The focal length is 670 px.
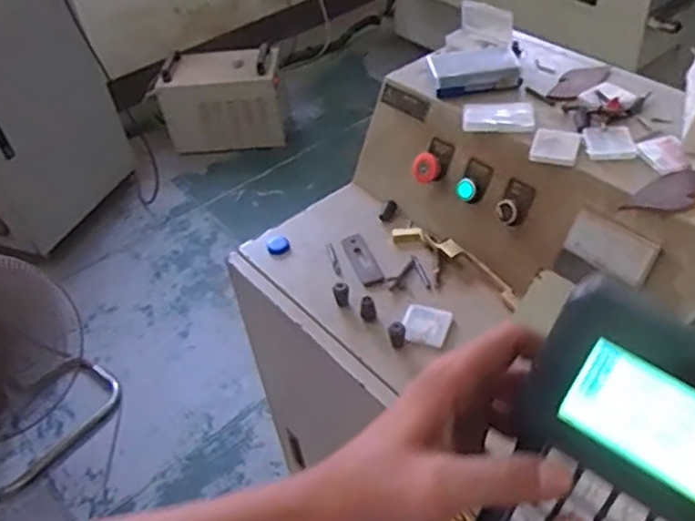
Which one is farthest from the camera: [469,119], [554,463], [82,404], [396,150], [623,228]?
[82,404]

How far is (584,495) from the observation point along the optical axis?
0.28 m

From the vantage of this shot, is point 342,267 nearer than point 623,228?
No

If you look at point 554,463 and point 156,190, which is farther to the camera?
point 156,190

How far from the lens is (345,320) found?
837 mm

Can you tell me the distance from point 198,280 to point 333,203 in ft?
4.83

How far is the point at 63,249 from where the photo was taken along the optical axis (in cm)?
249.9

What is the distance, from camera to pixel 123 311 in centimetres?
223.0

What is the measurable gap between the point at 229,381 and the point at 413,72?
1254 millimetres

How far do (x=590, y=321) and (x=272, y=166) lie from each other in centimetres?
262.5

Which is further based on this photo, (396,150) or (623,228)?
(396,150)

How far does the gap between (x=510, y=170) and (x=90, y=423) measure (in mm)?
1554

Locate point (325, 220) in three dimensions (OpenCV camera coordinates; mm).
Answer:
(-32, -59, 986)

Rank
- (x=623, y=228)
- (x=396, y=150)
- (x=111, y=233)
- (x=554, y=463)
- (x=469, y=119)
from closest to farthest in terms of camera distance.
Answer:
(x=554, y=463)
(x=623, y=228)
(x=469, y=119)
(x=396, y=150)
(x=111, y=233)

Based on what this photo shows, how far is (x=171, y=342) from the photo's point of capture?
215.5cm

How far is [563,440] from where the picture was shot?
0.28 m

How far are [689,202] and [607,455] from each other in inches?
20.16

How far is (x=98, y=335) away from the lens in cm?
218.3

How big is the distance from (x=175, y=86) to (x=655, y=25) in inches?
71.71

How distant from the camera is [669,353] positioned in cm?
25.8

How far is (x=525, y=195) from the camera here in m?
0.82

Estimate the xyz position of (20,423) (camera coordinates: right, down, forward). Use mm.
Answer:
(-917, 459, 1896)

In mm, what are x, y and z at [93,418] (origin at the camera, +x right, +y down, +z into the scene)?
(-727, 452, 1929)
